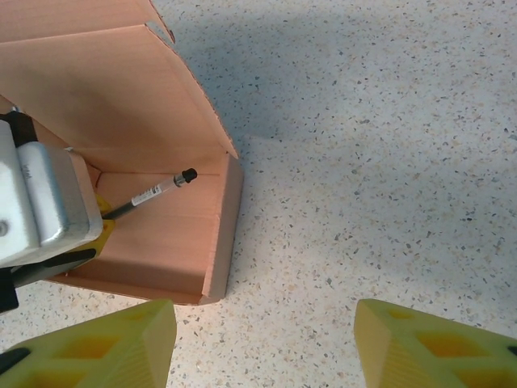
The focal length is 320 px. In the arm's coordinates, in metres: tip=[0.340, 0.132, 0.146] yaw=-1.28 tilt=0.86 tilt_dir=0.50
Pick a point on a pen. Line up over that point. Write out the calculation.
Pen: pixel (153, 194)
Where the gripper would land: (310, 319)
Gap right in the picture ≈ -0.099 m
Gap up in the picture ≈ 0.082 m
Picture right, in the arm's axes = (cos(yaw), sin(yaw)) = (cos(-1.28), sin(-1.28)) = (0.287, -0.958)
Picture up, in the arm's axes = (-sin(yaw), cos(yaw)) = (0.958, 0.287)
Move = gap right × picture right + gap up × picture up = -0.099 × (0.287, -0.958) + 0.082 × (0.958, 0.287) = (0.050, 0.118) m
New position = tip + move = (0.340, 0.132) + (0.050, 0.118) = (0.390, 0.250) m
Length of the move = √(0.050² + 0.118²) = 0.128 m
Already lined up (within 0.02 m)? 0.128 ≥ 0.02, so no
